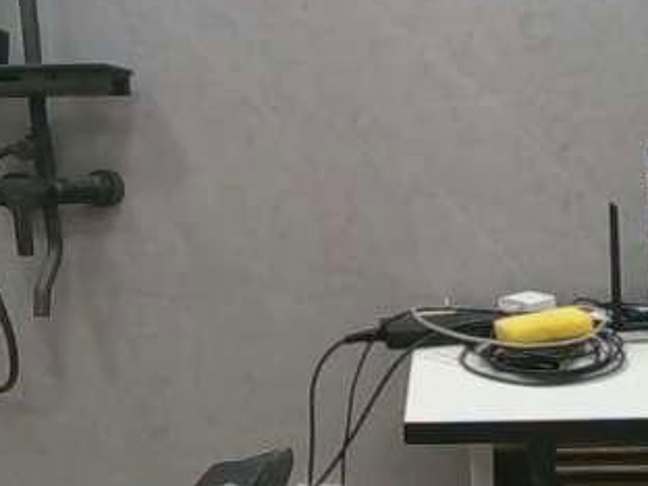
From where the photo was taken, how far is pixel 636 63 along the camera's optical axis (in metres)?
1.21

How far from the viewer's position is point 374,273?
131.8 cm

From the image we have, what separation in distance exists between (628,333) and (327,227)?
50.6cm

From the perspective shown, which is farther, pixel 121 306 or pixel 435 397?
pixel 121 306

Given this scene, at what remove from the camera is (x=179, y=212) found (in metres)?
1.35

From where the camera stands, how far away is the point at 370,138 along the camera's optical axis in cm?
128.9

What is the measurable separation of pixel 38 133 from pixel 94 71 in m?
0.14

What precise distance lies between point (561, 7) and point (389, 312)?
1.802ft

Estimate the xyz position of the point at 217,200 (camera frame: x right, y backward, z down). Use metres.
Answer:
(-0.165, -1.339, -0.067)

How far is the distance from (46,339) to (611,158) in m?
0.97

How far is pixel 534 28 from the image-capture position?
122.8cm

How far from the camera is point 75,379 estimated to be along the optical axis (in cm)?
141.6

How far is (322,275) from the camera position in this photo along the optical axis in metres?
1.33

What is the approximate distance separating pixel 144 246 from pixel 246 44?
0.36 m

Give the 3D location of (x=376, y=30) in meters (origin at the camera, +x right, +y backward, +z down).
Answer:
(0.084, -1.265, -0.327)

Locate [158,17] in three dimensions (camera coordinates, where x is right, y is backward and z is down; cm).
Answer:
(-24.7, -131.3, -34.5)

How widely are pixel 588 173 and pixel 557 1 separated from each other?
0.27 metres

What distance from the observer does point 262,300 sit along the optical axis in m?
1.35

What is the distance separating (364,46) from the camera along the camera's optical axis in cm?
127.1
